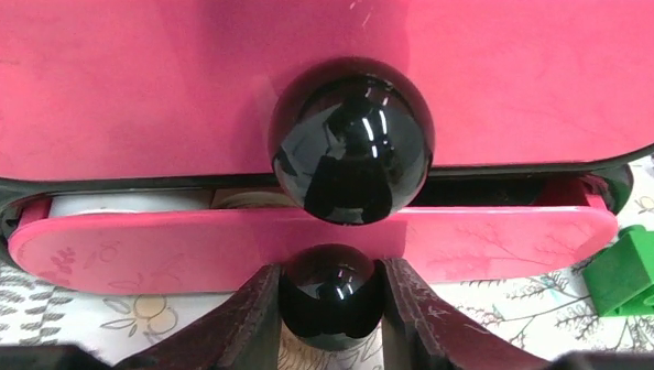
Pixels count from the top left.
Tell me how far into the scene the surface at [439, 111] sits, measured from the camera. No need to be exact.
~4 in.
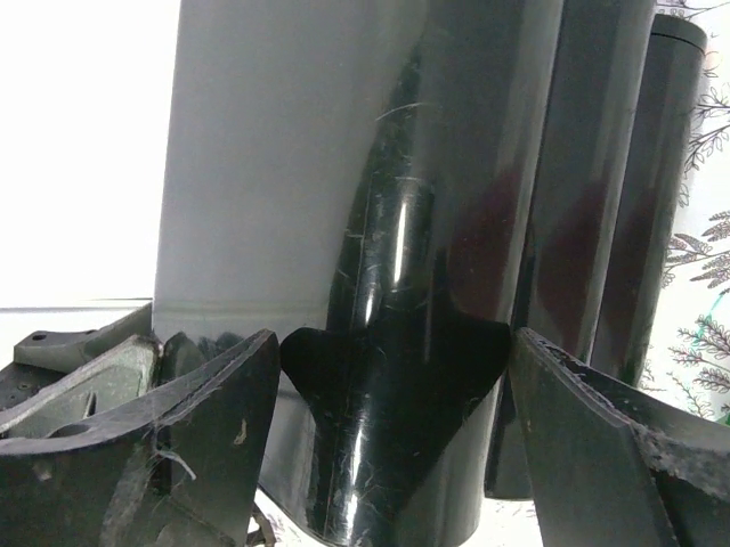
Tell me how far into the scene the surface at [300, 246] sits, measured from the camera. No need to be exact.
~6 in.
